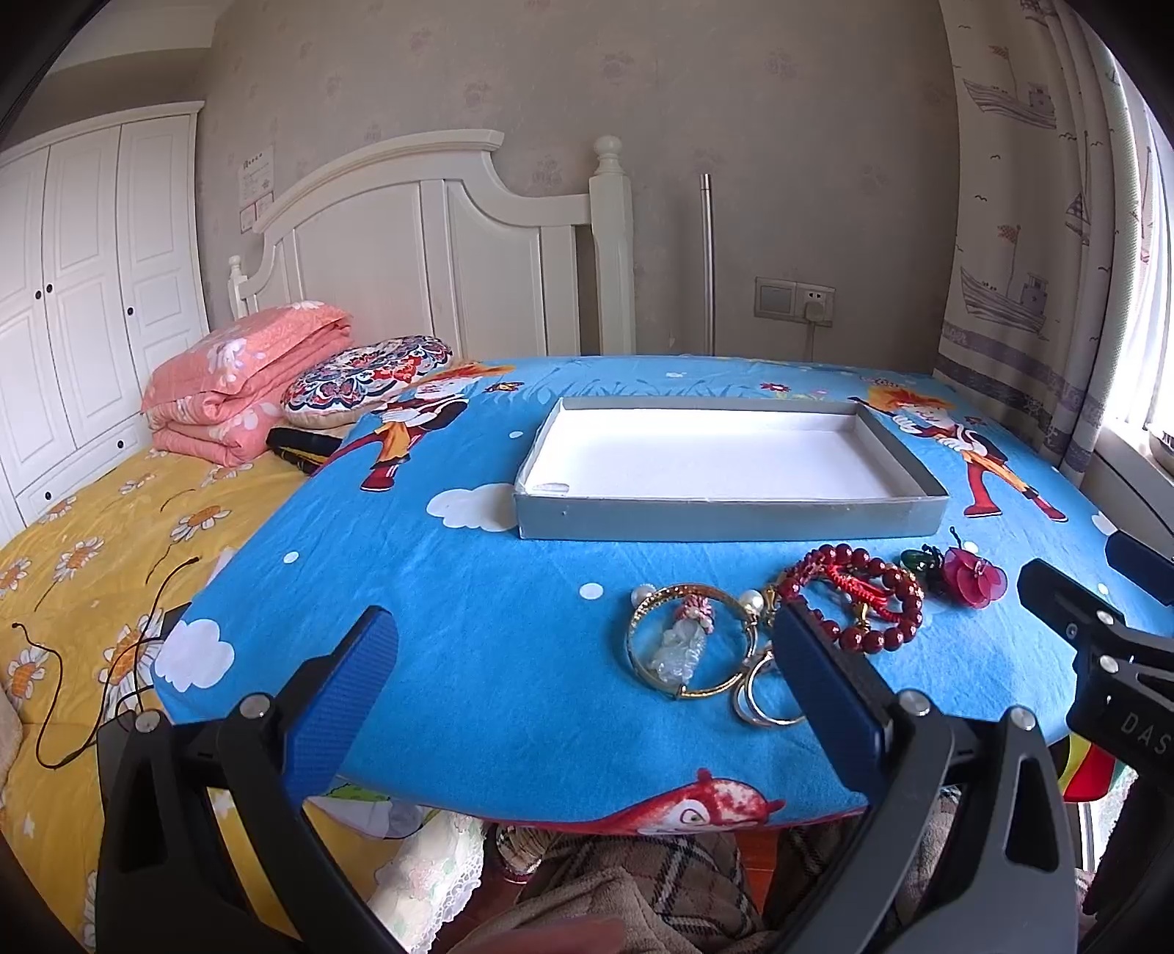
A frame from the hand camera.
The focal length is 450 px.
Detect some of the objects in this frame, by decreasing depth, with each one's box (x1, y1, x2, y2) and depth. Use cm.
white headboard: [229, 130, 635, 360], 95.7 cm
pink folded blanket: [152, 382, 288, 467], 82.2 cm
pink folded blanket: [142, 302, 351, 430], 76.7 cm
patterned pillow: [282, 335, 452, 430], 70.7 cm
gray box: [514, 396, 949, 542], 34.4 cm
gold bangle: [625, 583, 757, 699], 21.2 cm
red bead bracelet: [774, 543, 924, 653], 20.4 cm

